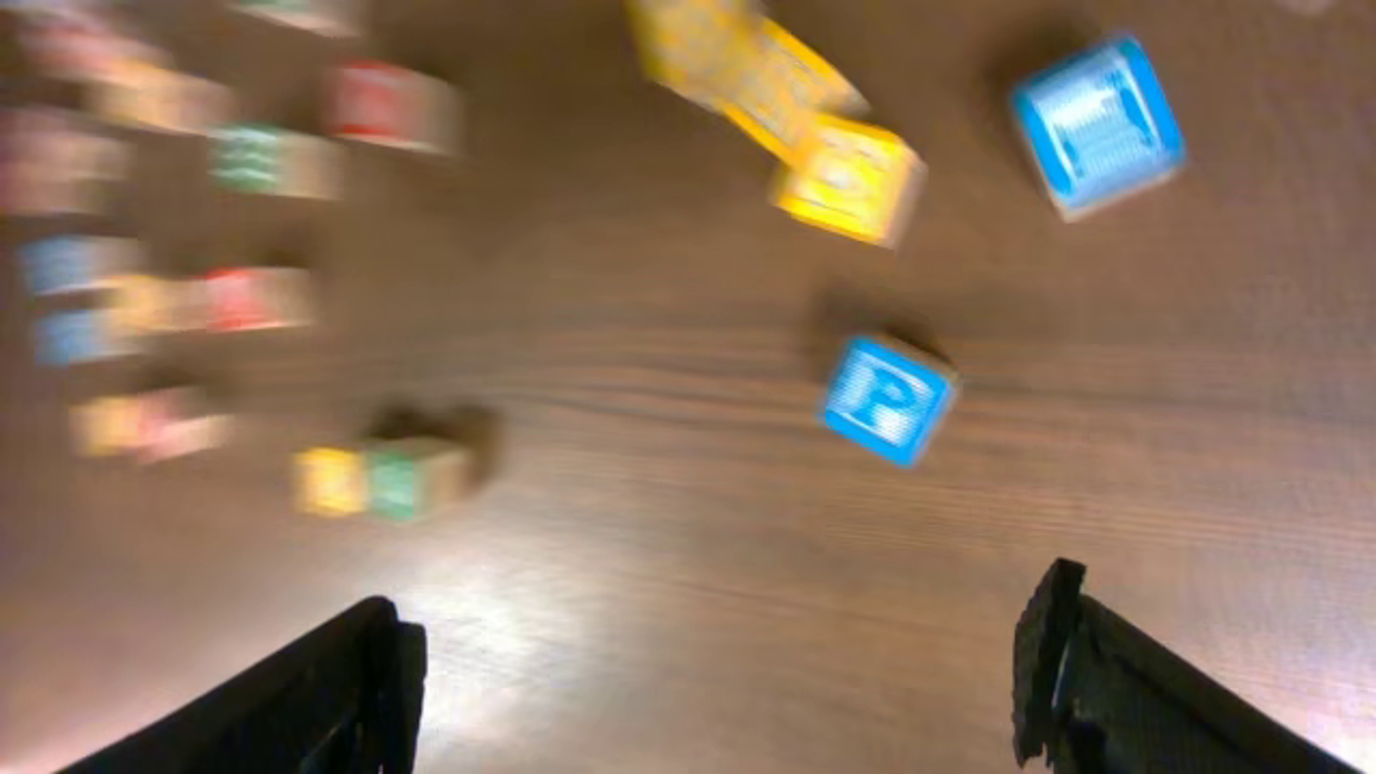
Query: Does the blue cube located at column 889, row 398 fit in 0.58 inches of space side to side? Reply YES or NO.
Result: NO
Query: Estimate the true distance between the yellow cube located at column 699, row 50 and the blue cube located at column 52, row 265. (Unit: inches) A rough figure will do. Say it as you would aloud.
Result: Eighteen inches
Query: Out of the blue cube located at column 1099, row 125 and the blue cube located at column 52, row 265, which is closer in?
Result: The blue cube located at column 1099, row 125
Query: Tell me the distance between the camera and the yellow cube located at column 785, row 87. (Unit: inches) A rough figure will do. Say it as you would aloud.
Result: Nine inches
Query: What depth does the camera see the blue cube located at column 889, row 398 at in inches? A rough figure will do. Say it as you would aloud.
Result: Nine inches
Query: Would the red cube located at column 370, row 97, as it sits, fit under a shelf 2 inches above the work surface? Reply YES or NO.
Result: YES
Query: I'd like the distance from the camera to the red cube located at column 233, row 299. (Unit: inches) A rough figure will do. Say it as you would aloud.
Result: Fourteen inches
